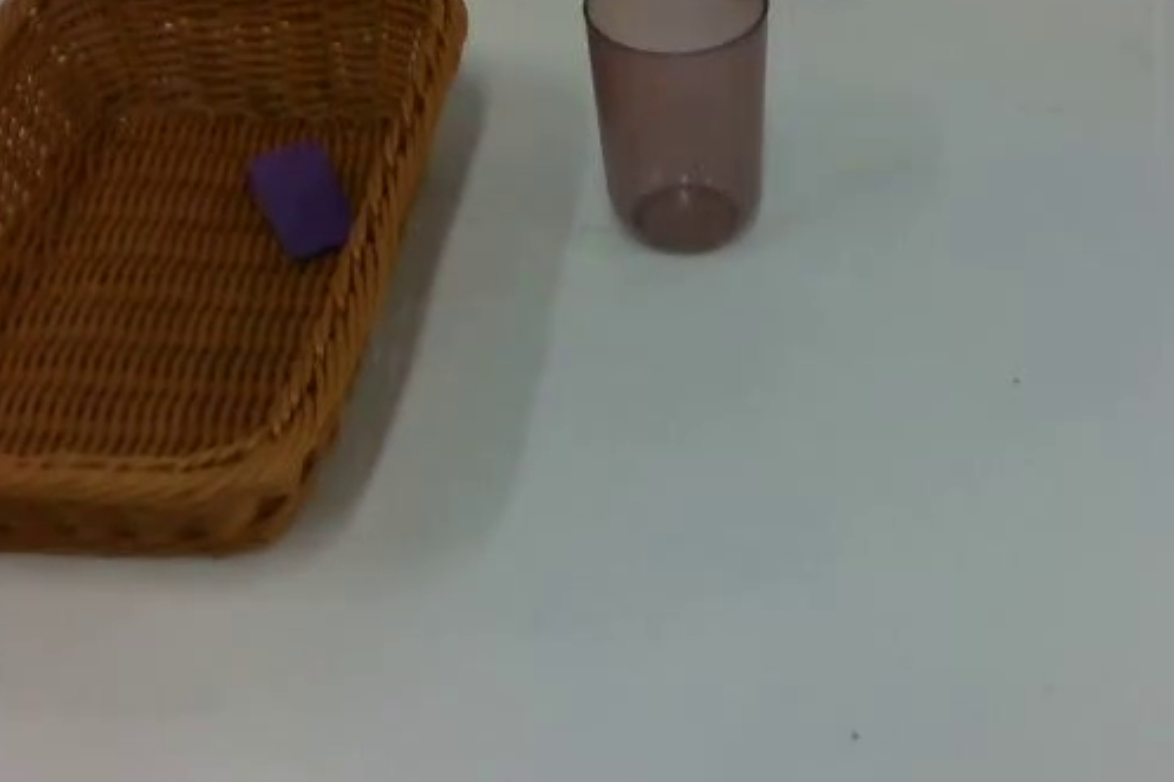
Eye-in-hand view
Operator: How long is the purple block at 294,187 in actual size in inches? Use a full sentence.
Robot: Measured end to end, the purple block at 294,187 is approximately 1.8 in.
Operator: From this vantage point, how far off is the cup at 672,17 in inches? Use a full sentence.
Robot: From the lens, the cup at 672,17 is about 22.6 in away.
Operator: Before I do anything, I need to know how wide the purple block at 294,187 is. Use inches. Use a full sentence.
Robot: The span of the purple block at 294,187 from edge to edge is 1.2 in.
Operator: Depth to the basket at 164,367, please. Use inches. Use a full sentence.
Robot: The picture puts the basket at 164,367 at a depth of 21.6 in.
